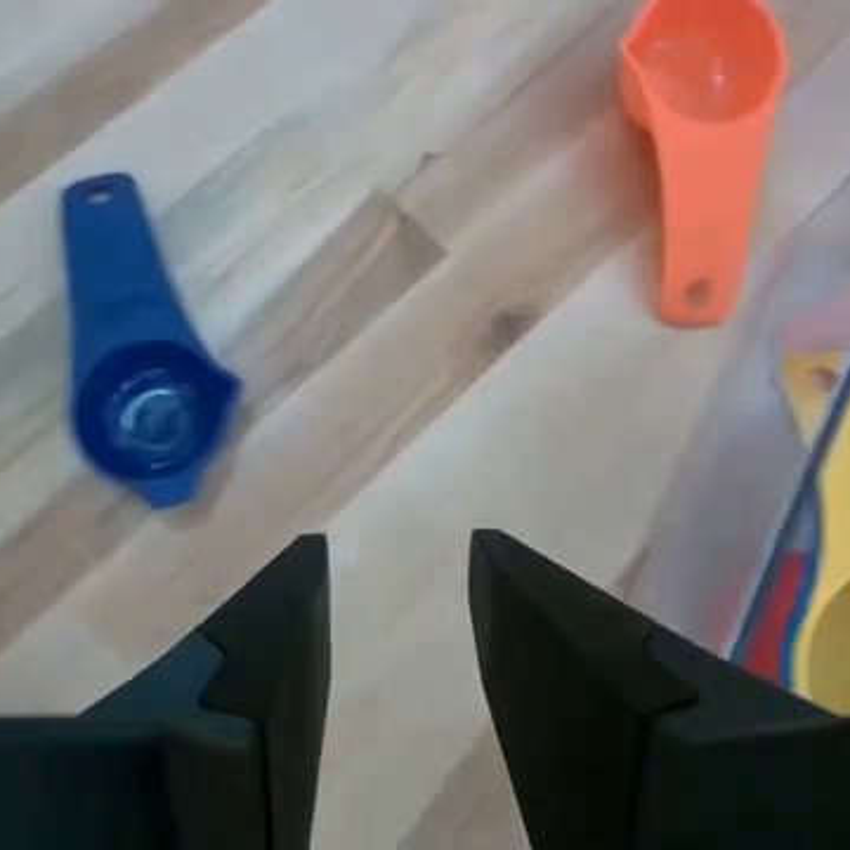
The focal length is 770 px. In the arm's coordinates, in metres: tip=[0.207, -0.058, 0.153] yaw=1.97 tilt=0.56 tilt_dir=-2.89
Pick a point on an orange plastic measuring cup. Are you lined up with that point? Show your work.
Orange plastic measuring cup: at (702, 48)
Spot straight below the gripper: (317, 584)
Offset right in the image ≈ 0.152 m
Offset up in the image ≈ 0.207 m
Image right, in the arm's axes = (cos(yaw), sin(yaw)) = (cos(1.97), sin(1.97)) = (-0.389, 0.921)
Image up, in the arm's axes = (-sin(yaw), cos(yaw)) = (-0.921, -0.389)
Move = offset right · image right + offset up · image up = 0.152 · (-0.389, 0.921) + 0.207 · (-0.921, -0.389) = (-0.250, 0.059) m
Goal = tip + move = (0.207, -0.058) + (-0.250, 0.059) = (-0.043, 0.001) m
Distance to move = √((-0.250)² + 0.059²) = 0.257 m
Lined up (within 0.02 m)? 0.257 ≥ 0.02, so no
